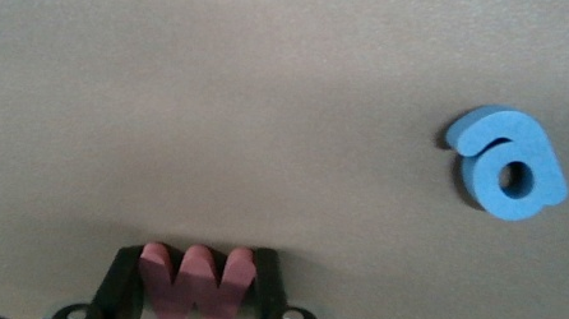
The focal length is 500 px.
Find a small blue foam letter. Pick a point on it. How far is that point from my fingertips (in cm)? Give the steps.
Where the fingertips would meet: at (197, 293), depth ≈ 16.4 cm
Small blue foam letter: at (495, 135), depth ≈ 13.7 cm
Ahead = object depth - fingertip depth = 13.7 - 16.4 = -2.7 cm
Right of the fingertips ≈ 8.5 cm
Down from the fingertips ≈ -5.4 cm
Distance = √(ahead² + right² + down²) = √((-2.7)² + 8.5² + (-5.4)²) = 10.4 cm
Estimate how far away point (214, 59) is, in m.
0.144
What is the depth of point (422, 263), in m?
0.153
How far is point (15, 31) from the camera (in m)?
0.145
